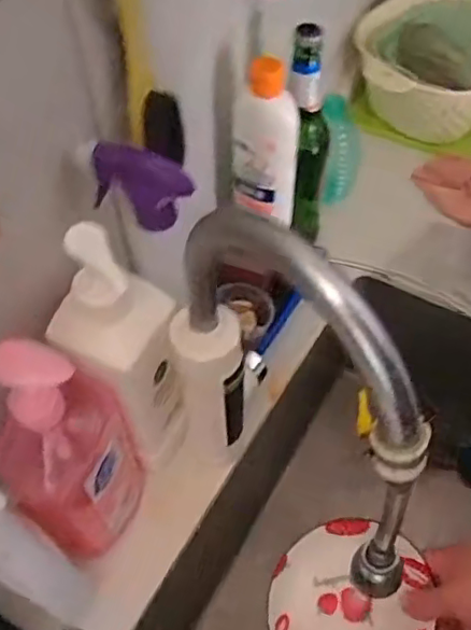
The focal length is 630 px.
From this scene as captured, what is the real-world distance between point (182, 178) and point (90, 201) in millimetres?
85

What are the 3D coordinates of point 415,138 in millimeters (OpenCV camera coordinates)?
(255, -245, 914)

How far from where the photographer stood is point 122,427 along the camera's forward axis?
19.86 inches

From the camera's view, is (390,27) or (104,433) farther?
(390,27)

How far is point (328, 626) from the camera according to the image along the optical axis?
547 millimetres

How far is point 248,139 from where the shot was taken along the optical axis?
636 mm

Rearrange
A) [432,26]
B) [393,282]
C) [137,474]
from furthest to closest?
[432,26], [393,282], [137,474]

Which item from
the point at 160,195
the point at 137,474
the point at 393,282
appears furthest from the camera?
the point at 393,282

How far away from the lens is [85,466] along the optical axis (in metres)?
0.490

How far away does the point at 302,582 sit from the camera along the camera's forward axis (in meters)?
0.552

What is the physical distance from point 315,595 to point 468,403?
37.2cm

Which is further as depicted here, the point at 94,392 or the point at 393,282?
the point at 393,282

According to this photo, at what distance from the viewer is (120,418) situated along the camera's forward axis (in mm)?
504

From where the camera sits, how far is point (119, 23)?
468mm

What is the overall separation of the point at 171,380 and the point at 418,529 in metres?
0.533

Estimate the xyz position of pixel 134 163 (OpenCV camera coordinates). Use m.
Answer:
(-0.069, -0.103, 0.450)

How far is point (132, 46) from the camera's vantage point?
1.590 feet

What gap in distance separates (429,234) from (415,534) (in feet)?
1.415

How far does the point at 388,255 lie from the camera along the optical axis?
0.779 metres

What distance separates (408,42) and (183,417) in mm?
696

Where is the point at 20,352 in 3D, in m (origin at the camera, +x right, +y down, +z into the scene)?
(-0.134, 0.025, 0.395)

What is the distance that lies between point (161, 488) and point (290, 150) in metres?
0.360

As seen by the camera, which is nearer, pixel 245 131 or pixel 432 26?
pixel 245 131
